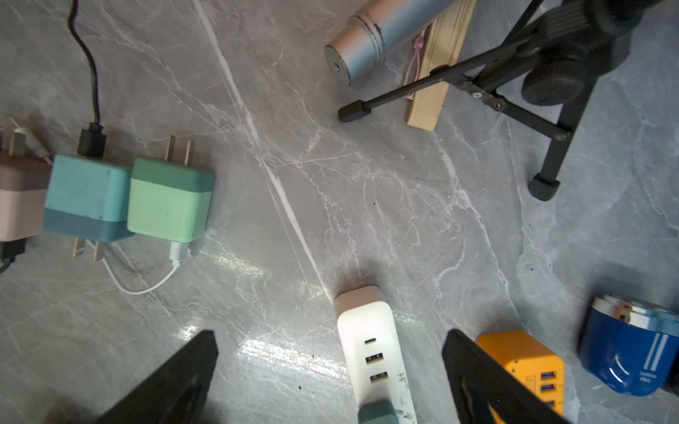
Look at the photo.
To line the gripper up with the microphone tripod at x=550, y=83, it should move 10 cm to the right and 9 cm up.
To aim the arm at the white power strip at x=370, y=352, jog it 3 cm to the right and 7 cm down.
